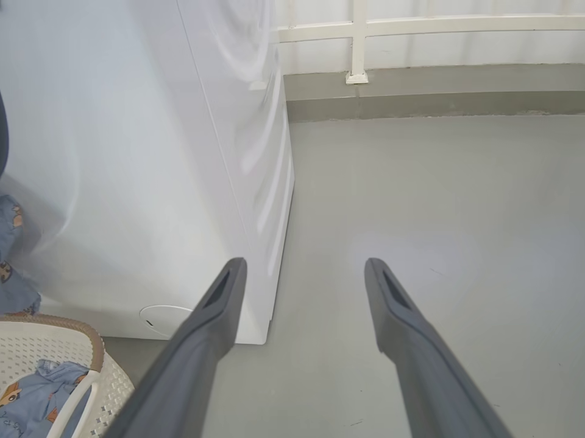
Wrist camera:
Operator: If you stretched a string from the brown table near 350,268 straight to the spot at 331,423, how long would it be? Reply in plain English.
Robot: I don't see any brown table in this image.
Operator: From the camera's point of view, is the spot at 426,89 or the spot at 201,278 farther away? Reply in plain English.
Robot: The spot at 426,89.
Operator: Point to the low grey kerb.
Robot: 454,91
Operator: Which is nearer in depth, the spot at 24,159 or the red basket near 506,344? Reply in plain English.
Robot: I don't see the red basket anywhere in the frame.
